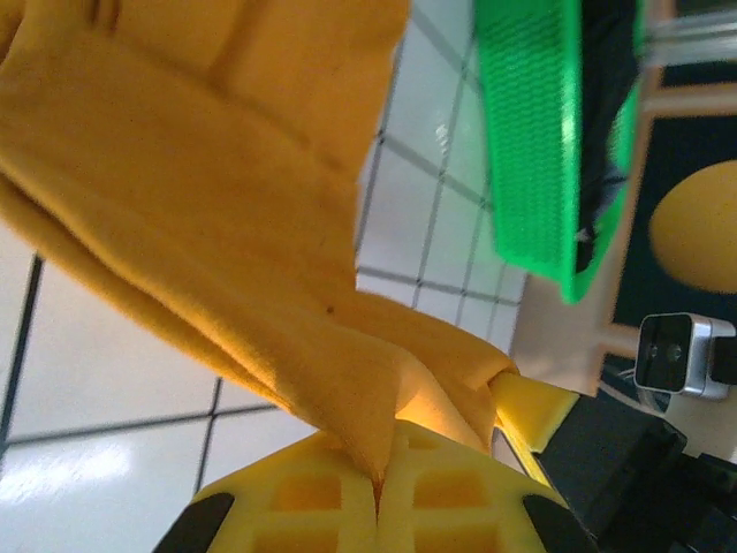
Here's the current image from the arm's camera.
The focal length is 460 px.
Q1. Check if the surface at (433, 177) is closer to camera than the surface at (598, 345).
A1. Yes.

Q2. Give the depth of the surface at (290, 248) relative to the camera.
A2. About 26.5 centimeters.

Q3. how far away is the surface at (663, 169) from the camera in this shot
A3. About 64.6 centimeters.

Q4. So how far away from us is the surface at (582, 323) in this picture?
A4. About 67.9 centimeters.

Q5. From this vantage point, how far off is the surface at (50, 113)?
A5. About 17.0 centimeters.

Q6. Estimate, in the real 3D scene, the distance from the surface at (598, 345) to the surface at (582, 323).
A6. About 3.8 centimeters.

